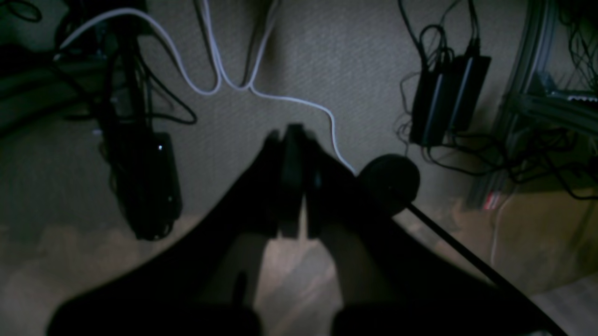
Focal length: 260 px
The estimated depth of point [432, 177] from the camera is 734 millimetres.
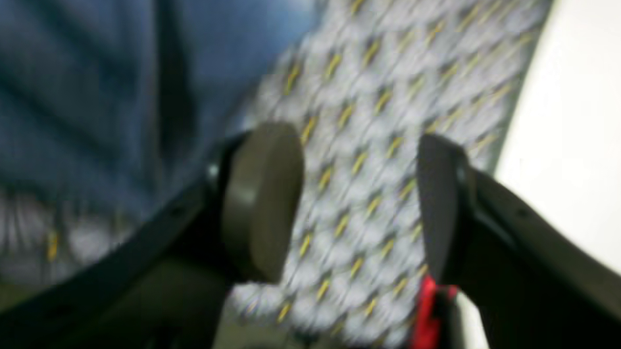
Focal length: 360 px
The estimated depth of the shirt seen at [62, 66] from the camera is 166 millimetres.
